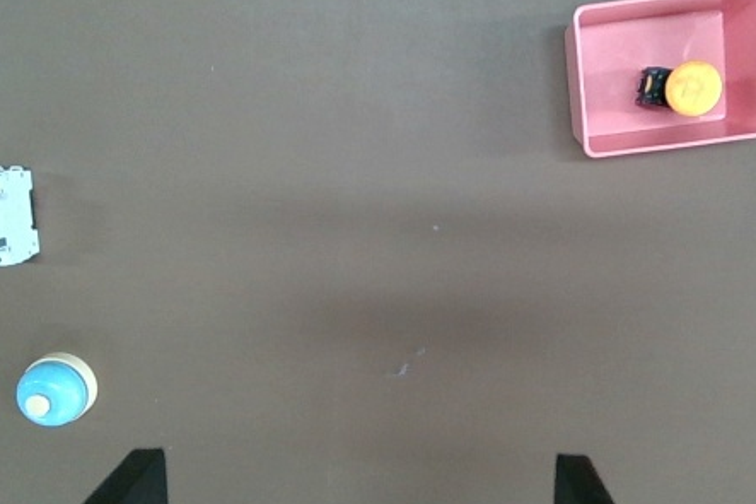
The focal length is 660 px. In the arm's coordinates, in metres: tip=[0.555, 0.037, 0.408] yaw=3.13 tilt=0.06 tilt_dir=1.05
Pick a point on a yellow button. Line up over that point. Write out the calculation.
Yellow button: at (692, 89)
Going straight down, the gripper lands at: (407, 218)
Offset right in the picture ≈ 0.205 m
Offset up in the picture ≈ 0.103 m
Picture right, in the arm's axes = (cos(yaw), sin(yaw)) = (cos(3.13), sin(3.13)) = (-1.000, 0.012)
Picture up, in the arm's axes = (-sin(yaw), cos(yaw)) = (-0.012, -1.000)
Move = offset right × picture right + offset up × picture up = 0.205 × (-1.000, 0.012) + 0.103 × (-0.012, -1.000) = (-0.206, -0.101) m
Target = tip + move = (0.555, 0.037) + (-0.206, -0.101) = (0.349, -0.064) m
Length of the move = √((-0.206)² + (-0.101)²) = 0.229 m
Lined up before the move (within 0.02 m)? 0.229 ≥ 0.02, so no
